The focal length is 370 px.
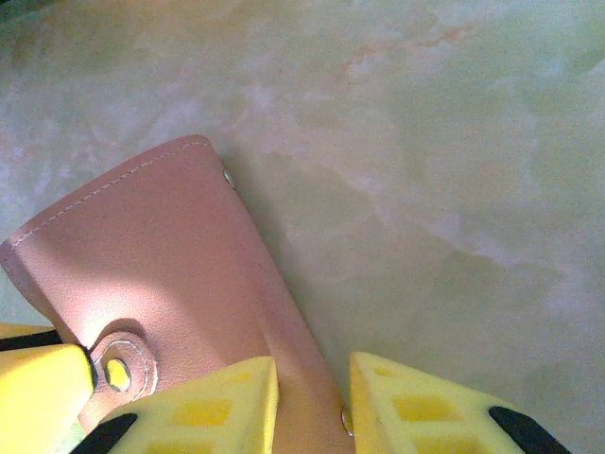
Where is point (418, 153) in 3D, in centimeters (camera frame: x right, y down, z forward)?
(3.0, -1.9, 9.6)

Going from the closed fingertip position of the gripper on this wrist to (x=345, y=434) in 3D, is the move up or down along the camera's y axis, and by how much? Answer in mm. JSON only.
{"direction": "down", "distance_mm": 17}

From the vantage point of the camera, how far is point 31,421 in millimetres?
86

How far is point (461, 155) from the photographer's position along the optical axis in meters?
0.092

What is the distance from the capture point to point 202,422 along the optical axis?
0.070m

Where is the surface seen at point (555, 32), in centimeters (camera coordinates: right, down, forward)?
(5.9, -4.6, 8.6)

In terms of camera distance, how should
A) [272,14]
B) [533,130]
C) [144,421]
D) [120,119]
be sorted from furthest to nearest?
[120,119]
[272,14]
[533,130]
[144,421]

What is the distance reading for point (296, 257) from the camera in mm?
107

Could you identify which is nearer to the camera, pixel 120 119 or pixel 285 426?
pixel 285 426

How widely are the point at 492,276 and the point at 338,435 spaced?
0.184ft

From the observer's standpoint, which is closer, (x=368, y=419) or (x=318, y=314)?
(x=368, y=419)

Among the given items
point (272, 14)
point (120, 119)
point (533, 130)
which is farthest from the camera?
point (120, 119)

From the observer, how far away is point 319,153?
4.22 inches

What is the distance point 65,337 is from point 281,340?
0.066 m

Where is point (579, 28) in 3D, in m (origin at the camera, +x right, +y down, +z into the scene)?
(0.063, -0.046, 0.084)

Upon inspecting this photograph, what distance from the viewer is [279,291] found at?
0.100 m

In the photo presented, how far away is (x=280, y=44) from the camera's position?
0.115 meters

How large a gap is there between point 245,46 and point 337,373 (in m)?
0.105

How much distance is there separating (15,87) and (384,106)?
0.573 feet

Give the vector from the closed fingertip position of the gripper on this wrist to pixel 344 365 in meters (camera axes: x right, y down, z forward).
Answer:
(0.009, 0.001, 0.007)

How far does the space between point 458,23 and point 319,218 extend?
0.207 feet

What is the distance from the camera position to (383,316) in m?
0.096

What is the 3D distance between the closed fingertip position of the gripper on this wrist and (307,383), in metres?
0.005

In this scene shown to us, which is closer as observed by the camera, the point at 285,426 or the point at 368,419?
the point at 368,419

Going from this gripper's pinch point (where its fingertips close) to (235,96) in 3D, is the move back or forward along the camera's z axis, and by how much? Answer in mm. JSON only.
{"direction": "forward", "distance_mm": 28}

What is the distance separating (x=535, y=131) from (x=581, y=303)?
4.0 centimetres

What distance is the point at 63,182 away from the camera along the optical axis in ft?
0.497
